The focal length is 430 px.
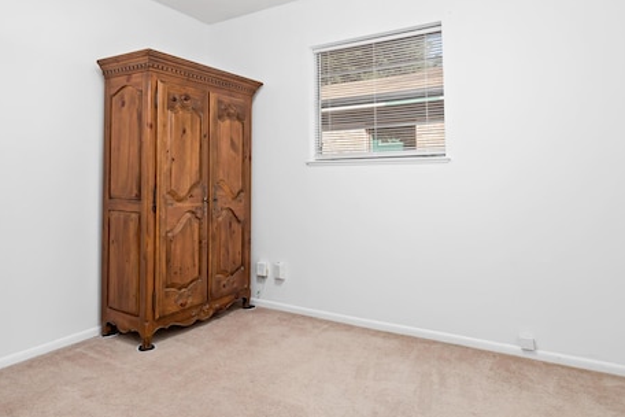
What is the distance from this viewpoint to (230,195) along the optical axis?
344cm

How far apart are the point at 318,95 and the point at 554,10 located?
64.0 inches

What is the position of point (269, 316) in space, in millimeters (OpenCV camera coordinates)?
(-354, 850, 3455)

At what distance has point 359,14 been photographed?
3.25 meters

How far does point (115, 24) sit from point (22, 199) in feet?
4.75

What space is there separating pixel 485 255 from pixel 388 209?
69cm

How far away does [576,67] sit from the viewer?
262 cm

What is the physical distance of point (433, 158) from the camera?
2995 millimetres

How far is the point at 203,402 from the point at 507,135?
2318 millimetres

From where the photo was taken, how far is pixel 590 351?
2.65 metres

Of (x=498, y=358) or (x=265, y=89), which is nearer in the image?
(x=498, y=358)

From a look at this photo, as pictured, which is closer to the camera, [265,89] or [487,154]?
[487,154]

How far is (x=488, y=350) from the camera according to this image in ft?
9.43

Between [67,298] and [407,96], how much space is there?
2.71m

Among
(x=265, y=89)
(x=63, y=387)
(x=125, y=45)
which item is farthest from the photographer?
(x=265, y=89)

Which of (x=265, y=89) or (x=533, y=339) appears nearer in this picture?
(x=533, y=339)

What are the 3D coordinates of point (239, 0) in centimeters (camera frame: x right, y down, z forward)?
(-60, -169, 343)

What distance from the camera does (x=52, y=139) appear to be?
8.57ft

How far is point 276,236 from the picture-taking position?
364 cm

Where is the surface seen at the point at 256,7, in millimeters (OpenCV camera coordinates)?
(-478, -1703, 3587)

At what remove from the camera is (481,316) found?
290 cm

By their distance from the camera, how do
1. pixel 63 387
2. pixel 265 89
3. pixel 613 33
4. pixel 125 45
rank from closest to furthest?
pixel 63 387, pixel 613 33, pixel 125 45, pixel 265 89

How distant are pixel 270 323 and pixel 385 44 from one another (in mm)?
2237
